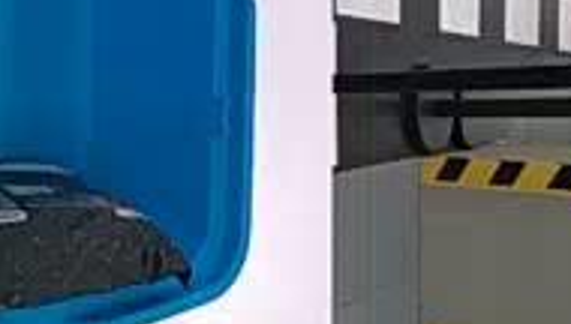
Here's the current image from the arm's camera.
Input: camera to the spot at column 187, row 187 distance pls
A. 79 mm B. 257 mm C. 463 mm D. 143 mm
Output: B. 257 mm
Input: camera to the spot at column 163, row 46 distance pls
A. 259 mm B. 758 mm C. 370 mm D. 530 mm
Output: A. 259 mm
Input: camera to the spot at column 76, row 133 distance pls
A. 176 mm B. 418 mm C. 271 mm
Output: C. 271 mm
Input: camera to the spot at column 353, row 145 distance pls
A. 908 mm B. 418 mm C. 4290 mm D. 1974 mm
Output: D. 1974 mm
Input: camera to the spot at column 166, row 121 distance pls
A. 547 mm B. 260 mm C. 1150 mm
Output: B. 260 mm
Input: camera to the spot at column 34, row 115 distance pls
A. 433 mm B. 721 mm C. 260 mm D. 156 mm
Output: C. 260 mm
